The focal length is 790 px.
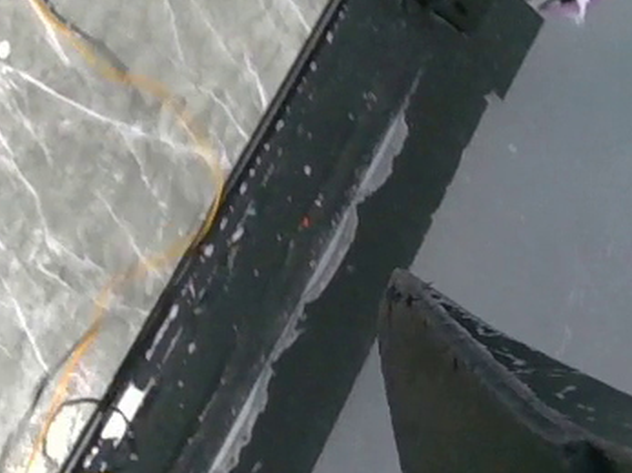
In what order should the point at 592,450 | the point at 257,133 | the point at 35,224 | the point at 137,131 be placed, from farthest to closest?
the point at 257,133, the point at 137,131, the point at 35,224, the point at 592,450

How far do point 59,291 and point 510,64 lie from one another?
31.5 centimetres

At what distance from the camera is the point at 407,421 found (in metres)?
0.130

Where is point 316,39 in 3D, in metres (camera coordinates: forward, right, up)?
(0.461, -0.001, 0.116)

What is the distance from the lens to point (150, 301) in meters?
0.406

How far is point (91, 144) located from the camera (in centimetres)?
38.9

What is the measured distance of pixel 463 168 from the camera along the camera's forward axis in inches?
19.55

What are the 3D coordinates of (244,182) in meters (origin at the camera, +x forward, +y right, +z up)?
(0.430, -0.040, 0.030)

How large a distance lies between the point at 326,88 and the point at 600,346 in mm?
259

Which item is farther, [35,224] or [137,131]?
[137,131]

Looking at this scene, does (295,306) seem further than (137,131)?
Yes

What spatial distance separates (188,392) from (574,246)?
0.911 ft

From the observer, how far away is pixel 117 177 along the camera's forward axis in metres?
0.396

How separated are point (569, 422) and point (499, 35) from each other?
0.461m

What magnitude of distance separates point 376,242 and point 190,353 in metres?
0.126

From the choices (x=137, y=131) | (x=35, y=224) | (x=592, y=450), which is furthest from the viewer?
(x=137, y=131)

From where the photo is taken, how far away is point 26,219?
0.374 m

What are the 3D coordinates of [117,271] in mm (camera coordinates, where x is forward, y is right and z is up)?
(397, -102, -18)

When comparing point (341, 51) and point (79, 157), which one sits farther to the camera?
point (341, 51)

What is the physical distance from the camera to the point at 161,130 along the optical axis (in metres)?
0.407

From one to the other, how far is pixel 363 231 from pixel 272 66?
10.8 centimetres

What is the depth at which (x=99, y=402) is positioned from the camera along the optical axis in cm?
39.4

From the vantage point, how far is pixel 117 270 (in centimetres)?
39.7
